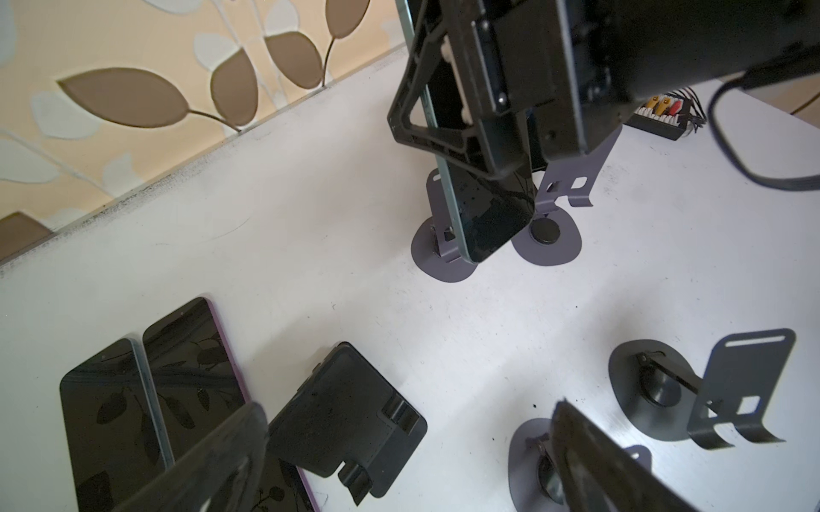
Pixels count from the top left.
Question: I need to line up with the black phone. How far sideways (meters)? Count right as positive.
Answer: 0.052

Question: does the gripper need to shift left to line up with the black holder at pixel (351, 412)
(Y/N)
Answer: Y

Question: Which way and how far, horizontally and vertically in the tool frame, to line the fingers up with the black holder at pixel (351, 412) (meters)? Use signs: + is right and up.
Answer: (-0.039, -0.090)

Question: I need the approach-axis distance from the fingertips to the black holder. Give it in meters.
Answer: 0.066

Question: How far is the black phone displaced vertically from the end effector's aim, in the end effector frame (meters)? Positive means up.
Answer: 0.027

